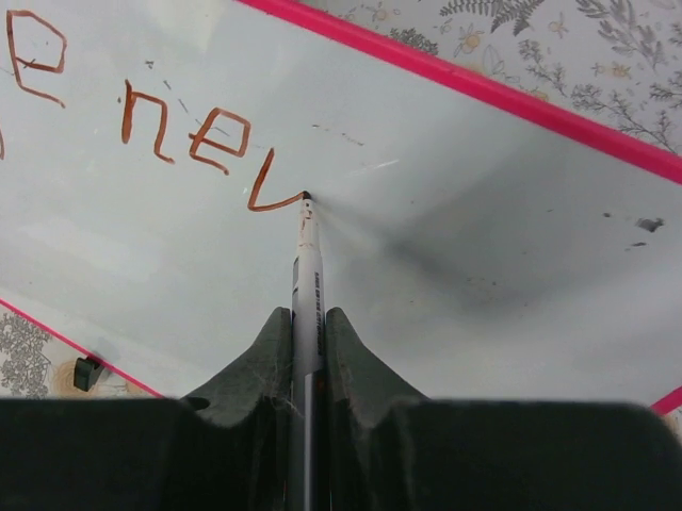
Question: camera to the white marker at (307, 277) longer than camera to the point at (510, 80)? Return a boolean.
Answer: False

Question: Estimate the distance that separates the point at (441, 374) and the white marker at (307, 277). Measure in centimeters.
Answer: Somewhere around 10.1 cm.

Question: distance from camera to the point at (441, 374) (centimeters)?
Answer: Looks like 21.4 cm.

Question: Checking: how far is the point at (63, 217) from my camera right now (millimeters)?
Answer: Maybe 257 mm.

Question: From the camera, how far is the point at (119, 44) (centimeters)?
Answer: I'd say 17.5 cm.

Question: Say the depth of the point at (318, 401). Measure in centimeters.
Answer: 10.1 cm or so.

